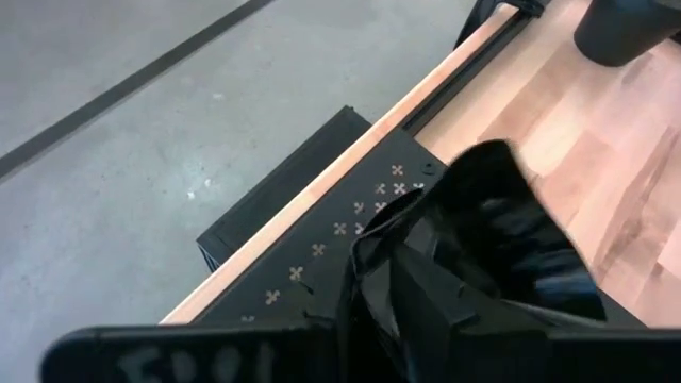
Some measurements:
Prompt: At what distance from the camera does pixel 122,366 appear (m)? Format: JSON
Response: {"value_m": 0.036}

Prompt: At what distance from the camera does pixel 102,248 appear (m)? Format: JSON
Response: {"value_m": 1.126}

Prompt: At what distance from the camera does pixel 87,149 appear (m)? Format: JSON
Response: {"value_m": 1.254}

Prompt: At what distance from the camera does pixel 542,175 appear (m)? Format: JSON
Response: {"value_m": 0.379}

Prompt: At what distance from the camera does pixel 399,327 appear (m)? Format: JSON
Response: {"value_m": 0.093}

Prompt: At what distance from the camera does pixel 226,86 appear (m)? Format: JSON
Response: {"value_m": 1.402}

